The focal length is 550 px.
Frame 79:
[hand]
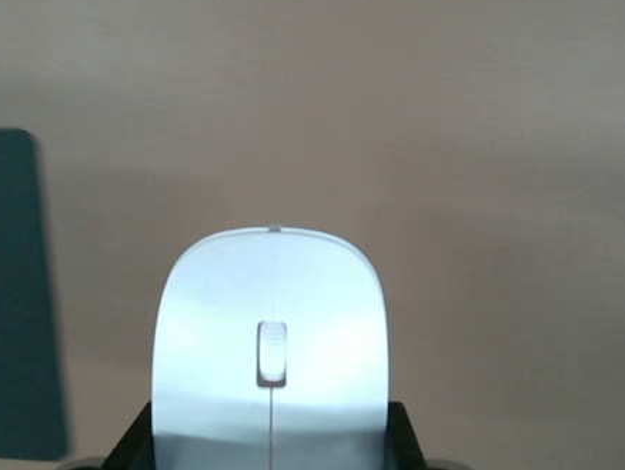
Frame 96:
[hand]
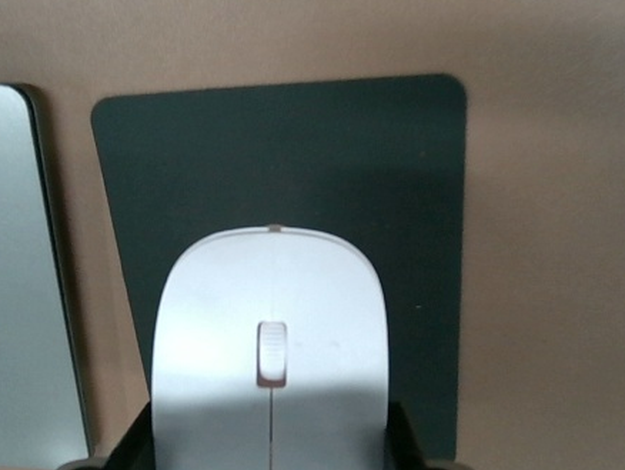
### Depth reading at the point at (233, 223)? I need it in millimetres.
255 millimetres.

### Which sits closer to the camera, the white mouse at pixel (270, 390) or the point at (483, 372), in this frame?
That would be the white mouse at pixel (270, 390).

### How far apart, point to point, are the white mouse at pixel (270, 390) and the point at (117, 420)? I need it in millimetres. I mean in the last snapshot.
That's roughly 211 millimetres.

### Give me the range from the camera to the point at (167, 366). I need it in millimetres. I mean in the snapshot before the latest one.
Around 128 millimetres.

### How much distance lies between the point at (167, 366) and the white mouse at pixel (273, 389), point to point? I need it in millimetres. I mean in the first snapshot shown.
That's roughly 25 millimetres.

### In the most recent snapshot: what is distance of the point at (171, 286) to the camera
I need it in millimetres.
That's 127 millimetres.

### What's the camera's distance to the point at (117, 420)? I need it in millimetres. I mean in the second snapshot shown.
Approximately 303 millimetres.

